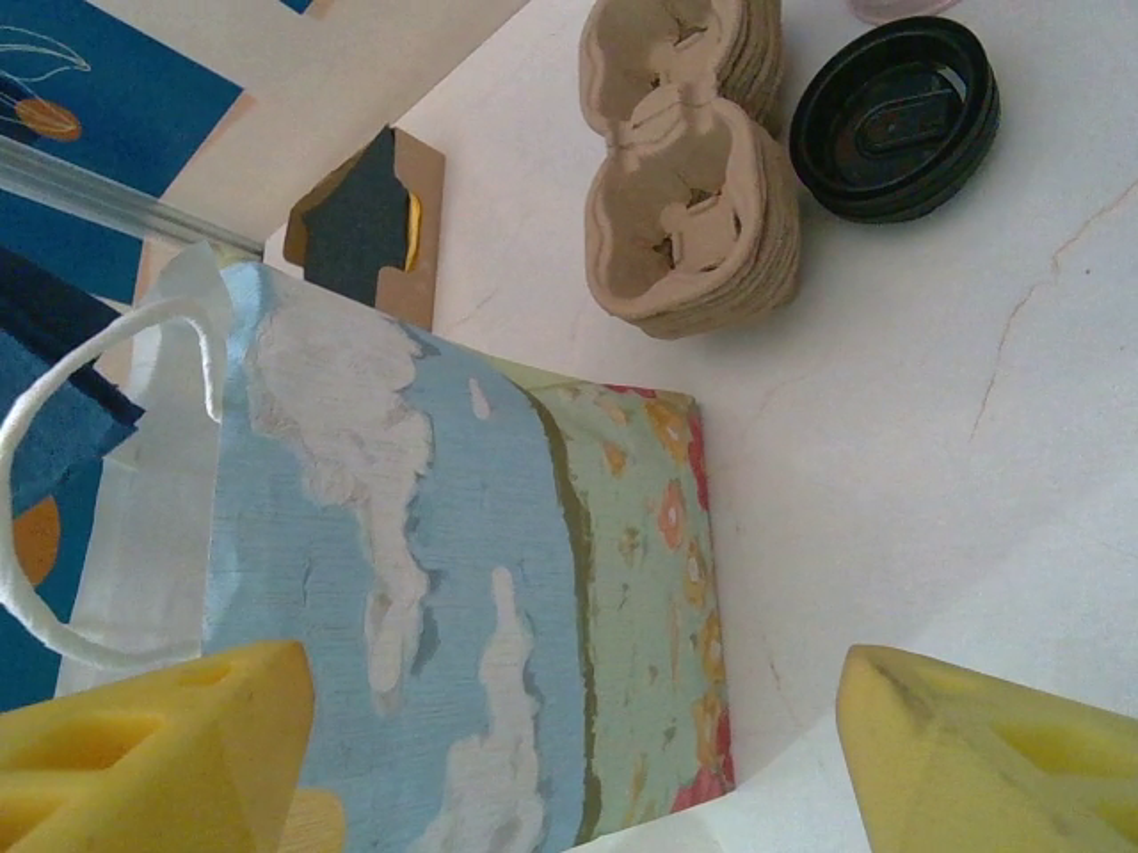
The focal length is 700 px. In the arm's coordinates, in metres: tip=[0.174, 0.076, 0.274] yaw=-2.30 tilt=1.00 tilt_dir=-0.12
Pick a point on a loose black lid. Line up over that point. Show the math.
Loose black lid: at (893, 116)
Going straight down, the gripper lands at: (1010, 652)
Offset right in the picture ≈ -0.005 m
Offset up in the picture ≈ 0.249 m
Picture right, in the arm's axes = (cos(yaw), sin(yaw)) = (cos(-2.30), sin(-2.30)) = (-0.666, -0.746)
Picture up, in the arm's axes = (-sin(yaw), cos(yaw)) = (0.746, -0.666)
Move = offset right × picture right + offset up × picture up = -0.005 × (-0.666, -0.746) + 0.249 × (0.746, -0.666) = (0.189, -0.162) m
New position = tip + move = (0.174, 0.076) + (0.189, -0.162) = (0.363, -0.086) m
Length of the move = √(0.189² + (-0.162)²) = 0.249 m
Lined up before moving (within 0.02 m)? 0.249 ≥ 0.02, so no
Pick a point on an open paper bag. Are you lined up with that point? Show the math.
Open paper bag: at (445, 587)
Going straight down, the gripper lands at: (1010, 652)
Offset right in the picture ≈ -0.115 m
Offset up in the picture ≈ 0.021 m
Picture right, in the arm's axes = (cos(yaw), sin(yaw)) = (cos(-2.30), sin(-2.30)) = (-0.666, -0.746)
Picture up, in the arm's axes = (-sin(yaw), cos(yaw)) = (0.746, -0.666)
Move = offset right × picture right + offset up × picture up = -0.115 × (-0.666, -0.746) + 0.021 × (0.746, -0.666) = (0.092, 0.072) m
New position = tip + move = (0.174, 0.076) + (0.092, 0.072) = (0.266, 0.148) m
Length of the move = √(0.092² + 0.072²) = 0.117 m
Lined up (within 0.02 m)? 0.117 ≥ 0.02, so no
